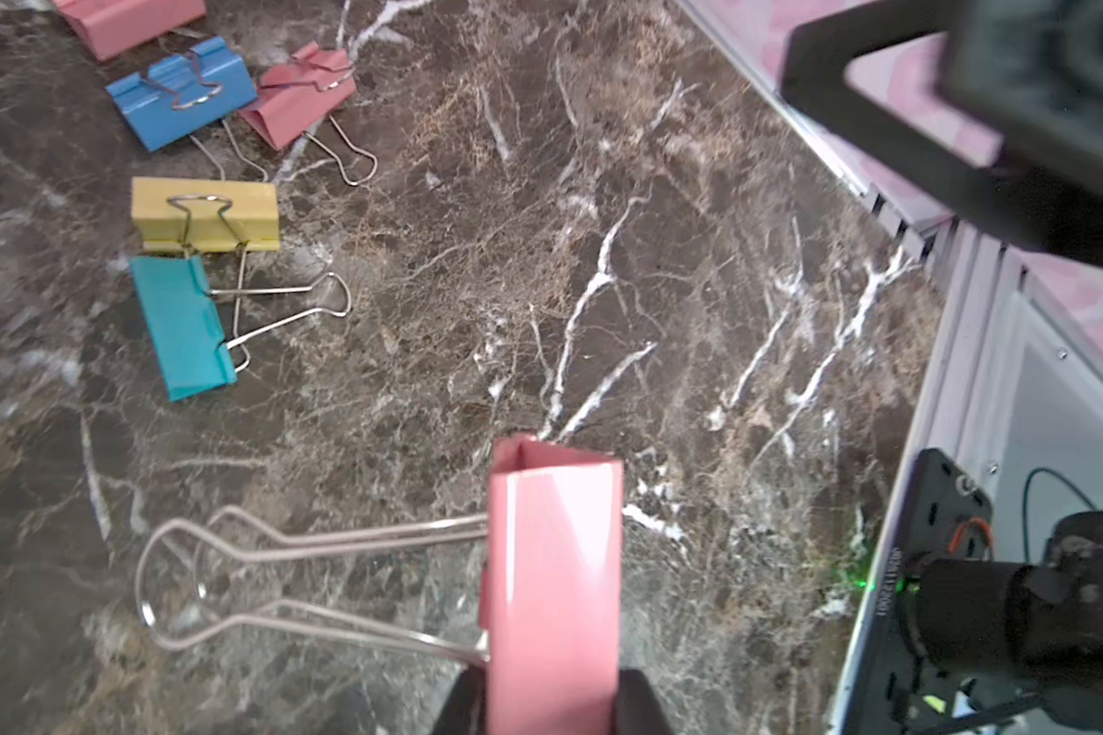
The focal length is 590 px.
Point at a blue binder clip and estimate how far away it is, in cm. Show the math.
Position in the image: (194, 88)
Edge pixels: (126, 121), (243, 62)
Apparent span = sqrt((243 - 126)^2 + (121 - 62)^2) = 131 px
Real span ≈ 5.1 cm
Distance = focal length * real span / apparent span = 590 * 5.1 / 131 = 23.0 cm
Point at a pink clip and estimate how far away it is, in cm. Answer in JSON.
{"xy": [124, 7], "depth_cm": 24.3}
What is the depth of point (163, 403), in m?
0.235
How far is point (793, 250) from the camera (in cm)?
40.5
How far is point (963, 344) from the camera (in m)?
0.463
